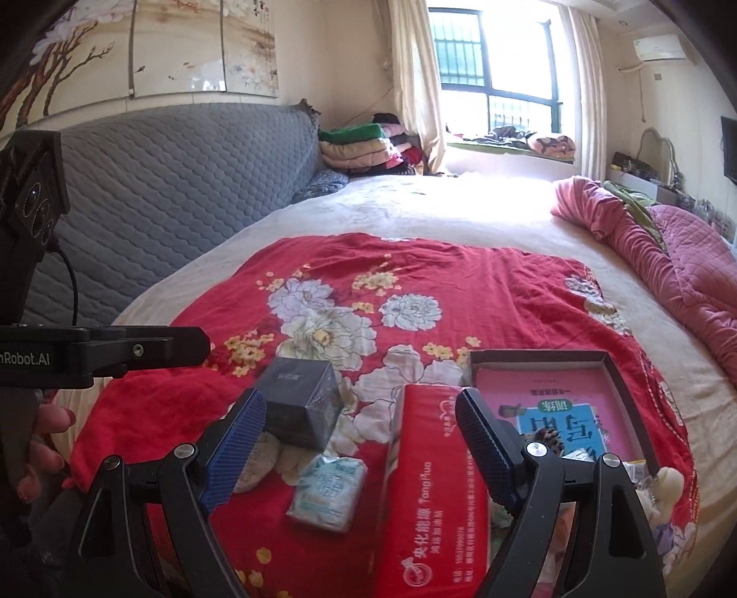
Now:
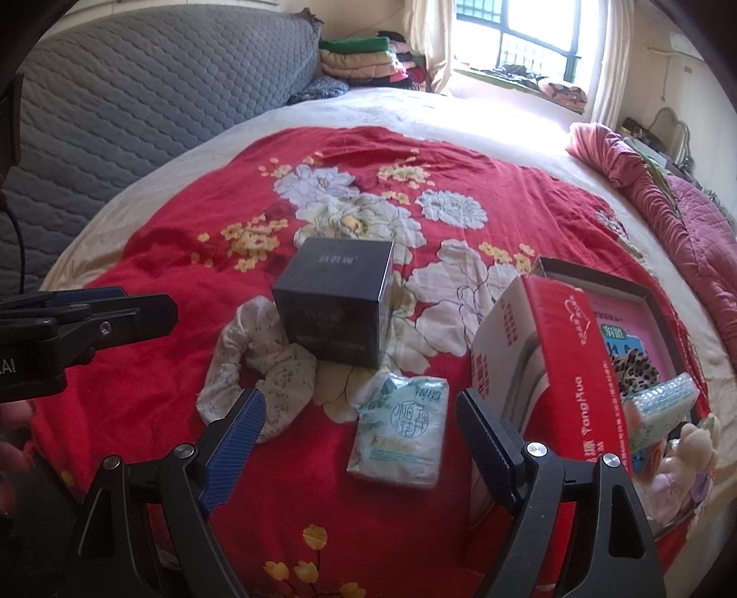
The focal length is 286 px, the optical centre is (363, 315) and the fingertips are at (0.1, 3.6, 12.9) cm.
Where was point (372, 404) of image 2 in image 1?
[307, 473]
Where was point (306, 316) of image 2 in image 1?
[269, 415]
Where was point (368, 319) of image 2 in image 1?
[304, 418]
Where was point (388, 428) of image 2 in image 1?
[313, 489]
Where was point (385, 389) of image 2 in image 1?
[317, 464]
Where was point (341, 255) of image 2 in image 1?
[292, 373]
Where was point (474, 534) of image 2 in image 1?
[375, 567]
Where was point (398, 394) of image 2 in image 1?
[323, 468]
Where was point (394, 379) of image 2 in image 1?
[324, 458]
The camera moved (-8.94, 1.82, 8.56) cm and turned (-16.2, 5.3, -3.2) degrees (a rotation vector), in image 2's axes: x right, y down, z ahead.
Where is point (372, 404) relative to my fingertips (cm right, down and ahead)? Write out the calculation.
Match in image 1: (307, 473)
Lens distortion: too large to triangulate
Depth by eye ~ 17.8 cm
Right of the camera ~ 0.6 cm
Down from the camera ~ 5.7 cm
Offset = (right, down, depth) - fingertips = (0.6, 5.7, 17.8) - (0.1, 3.6, 12.9) = (0.5, 2.1, 4.9) cm
Between the fingers? no
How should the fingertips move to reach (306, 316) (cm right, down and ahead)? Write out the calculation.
Match in image 1: (269, 415)
Lens distortion: too large to triangulate
Depth by eye ~ 19.6 cm
Right of the camera = (x - centre x) * depth / focal length = (306 - 363) * 19.6 / 286 = -3.9 cm
Down from the camera = (y - centre y) * depth / focal length = (316 - 315) * 19.6 / 286 = 0.1 cm
Offset = (right, down, depth) - fingertips = (-3.9, 0.1, 19.6) - (0.1, 3.6, 12.9) = (-4.0, -3.5, 6.7) cm
Between the fingers? no
